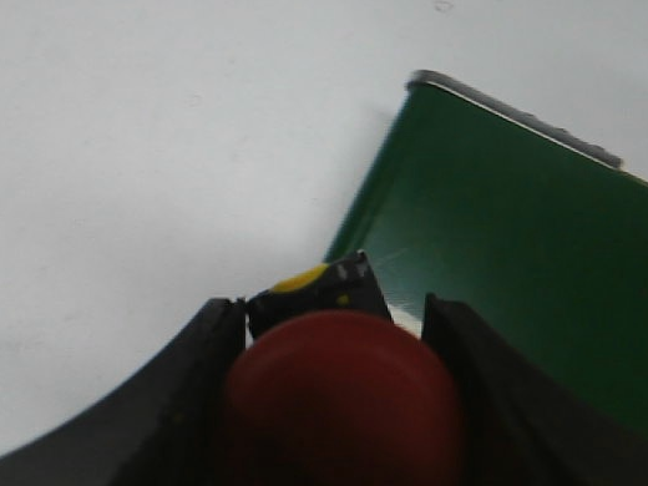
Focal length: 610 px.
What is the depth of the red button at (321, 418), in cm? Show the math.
Real span ≈ 3.7 cm
Edge pixels: (222, 418), (459, 418)
Span in pixels = 459 − 222 = 237 px
Distance = focal length × real span ÷ span in pixels = 610 × 3.7 ÷ 237 = 9.5 cm
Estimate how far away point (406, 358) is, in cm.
9.6
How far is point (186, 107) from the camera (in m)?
0.286
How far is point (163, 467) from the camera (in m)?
0.074
